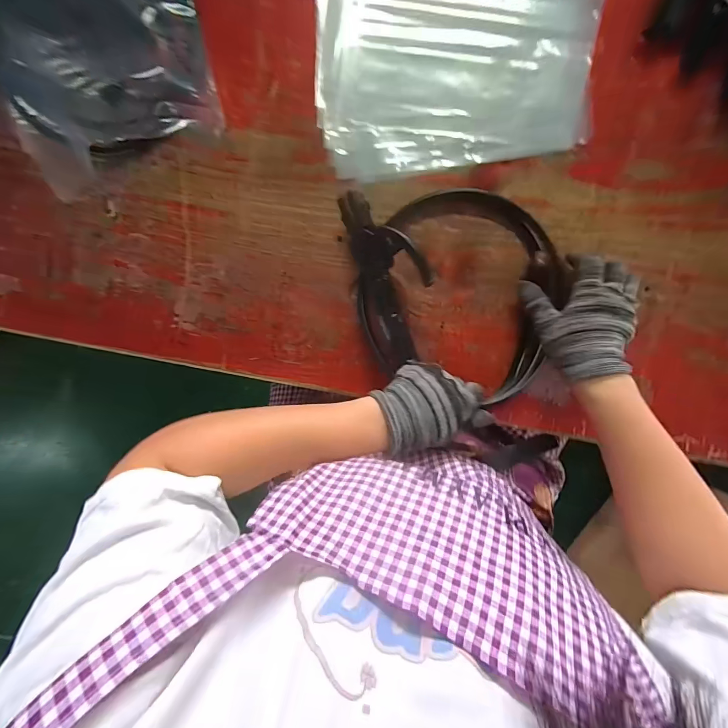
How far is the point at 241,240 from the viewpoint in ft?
1.430

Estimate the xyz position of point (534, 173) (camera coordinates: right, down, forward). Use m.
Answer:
(0.188, -0.211, 0.397)

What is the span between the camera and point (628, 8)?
1.200 ft

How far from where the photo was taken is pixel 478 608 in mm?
207

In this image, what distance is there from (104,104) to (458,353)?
49.0 centimetres

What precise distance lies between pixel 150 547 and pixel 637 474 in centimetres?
39.0

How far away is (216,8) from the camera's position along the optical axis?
397 mm

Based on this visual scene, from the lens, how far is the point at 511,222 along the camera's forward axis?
0.404 metres

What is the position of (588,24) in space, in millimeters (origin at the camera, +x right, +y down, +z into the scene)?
(232, -351, 371)

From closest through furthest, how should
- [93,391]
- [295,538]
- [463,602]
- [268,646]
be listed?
1. [268,646]
2. [463,602]
3. [295,538]
4. [93,391]

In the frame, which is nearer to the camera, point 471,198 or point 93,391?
point 471,198

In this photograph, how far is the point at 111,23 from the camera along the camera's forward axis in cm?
40.9

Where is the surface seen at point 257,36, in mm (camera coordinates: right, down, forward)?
(-119, -367, 403)

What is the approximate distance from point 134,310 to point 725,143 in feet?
2.271

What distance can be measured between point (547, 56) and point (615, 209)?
0.578 feet

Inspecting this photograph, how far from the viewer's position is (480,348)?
1.391ft

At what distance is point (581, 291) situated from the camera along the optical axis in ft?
1.142

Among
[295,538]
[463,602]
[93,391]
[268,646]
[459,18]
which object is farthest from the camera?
[93,391]

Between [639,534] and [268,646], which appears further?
[639,534]

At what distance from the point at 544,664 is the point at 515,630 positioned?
0.061 ft

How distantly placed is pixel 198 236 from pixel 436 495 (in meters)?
0.401

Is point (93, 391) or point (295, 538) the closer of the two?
point (295, 538)

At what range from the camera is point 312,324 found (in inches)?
17.08
